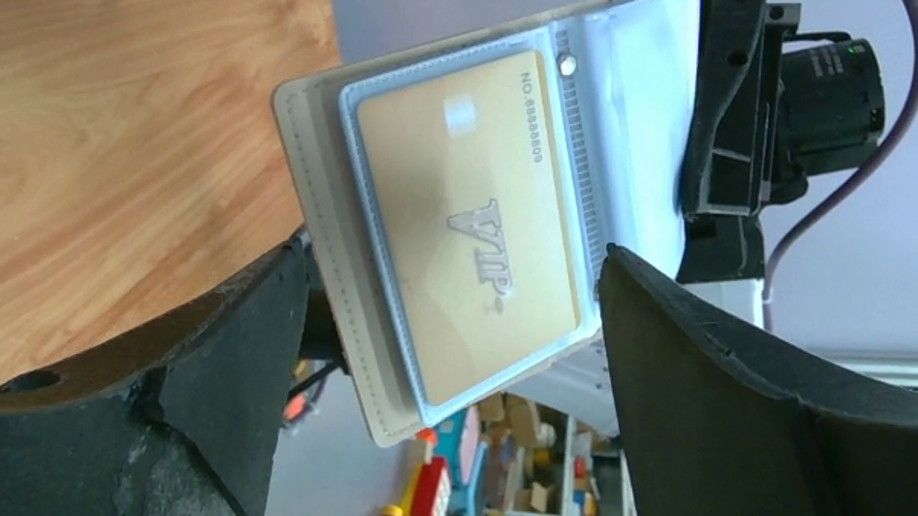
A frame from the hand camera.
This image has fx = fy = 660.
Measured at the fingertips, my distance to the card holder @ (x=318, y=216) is 3.3 cm.
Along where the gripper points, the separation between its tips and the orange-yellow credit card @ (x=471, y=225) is 1.9 cm.
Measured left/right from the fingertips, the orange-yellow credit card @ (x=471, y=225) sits 0.4 cm right.
